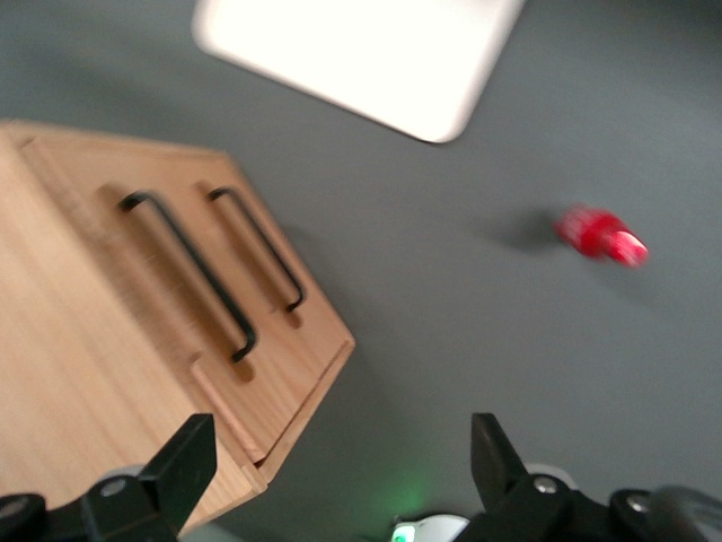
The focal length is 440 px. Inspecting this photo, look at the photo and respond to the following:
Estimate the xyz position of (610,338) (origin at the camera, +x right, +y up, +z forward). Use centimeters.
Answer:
(32.4, -8.8, 57.2)

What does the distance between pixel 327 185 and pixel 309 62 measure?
0.530ft

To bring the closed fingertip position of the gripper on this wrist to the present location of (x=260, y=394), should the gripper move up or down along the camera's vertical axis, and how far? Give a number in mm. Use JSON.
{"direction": "down", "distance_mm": 55}

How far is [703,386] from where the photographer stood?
562 millimetres

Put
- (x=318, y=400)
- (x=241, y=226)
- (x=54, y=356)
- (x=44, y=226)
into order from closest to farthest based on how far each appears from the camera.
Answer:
1. (x=44, y=226)
2. (x=54, y=356)
3. (x=318, y=400)
4. (x=241, y=226)

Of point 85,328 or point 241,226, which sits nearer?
point 85,328

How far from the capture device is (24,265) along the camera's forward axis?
32.4 cm

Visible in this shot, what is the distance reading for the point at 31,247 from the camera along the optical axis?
319mm

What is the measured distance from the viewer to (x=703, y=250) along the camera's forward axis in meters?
0.528

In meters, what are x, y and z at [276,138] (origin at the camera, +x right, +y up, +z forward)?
(-0.124, 0.185, 0.604)

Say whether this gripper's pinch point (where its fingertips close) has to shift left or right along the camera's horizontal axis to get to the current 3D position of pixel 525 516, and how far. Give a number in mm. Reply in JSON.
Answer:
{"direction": "right", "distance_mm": 41}

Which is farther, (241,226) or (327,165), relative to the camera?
(327,165)

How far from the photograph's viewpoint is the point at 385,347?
25.18 inches

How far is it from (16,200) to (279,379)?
0.256 metres

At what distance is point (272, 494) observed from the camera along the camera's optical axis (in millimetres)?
738

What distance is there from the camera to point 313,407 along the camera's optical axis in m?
0.452

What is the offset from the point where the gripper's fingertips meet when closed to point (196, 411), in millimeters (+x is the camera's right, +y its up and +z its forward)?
(-115, -50, 163)

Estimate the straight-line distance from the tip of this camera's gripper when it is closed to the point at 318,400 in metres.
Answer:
0.327

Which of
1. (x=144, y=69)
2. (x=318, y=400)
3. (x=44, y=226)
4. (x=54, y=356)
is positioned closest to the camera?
(x=44, y=226)

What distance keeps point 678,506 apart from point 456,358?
1.791 ft

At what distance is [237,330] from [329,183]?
272 mm

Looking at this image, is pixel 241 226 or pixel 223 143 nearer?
pixel 241 226

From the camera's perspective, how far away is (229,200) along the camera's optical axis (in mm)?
538

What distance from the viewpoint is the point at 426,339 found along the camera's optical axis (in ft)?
2.046

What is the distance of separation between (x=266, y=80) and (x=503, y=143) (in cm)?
32.7

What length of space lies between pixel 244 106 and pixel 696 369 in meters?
0.699

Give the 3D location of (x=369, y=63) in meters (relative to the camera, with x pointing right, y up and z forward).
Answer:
(0.004, 0.267, 0.557)
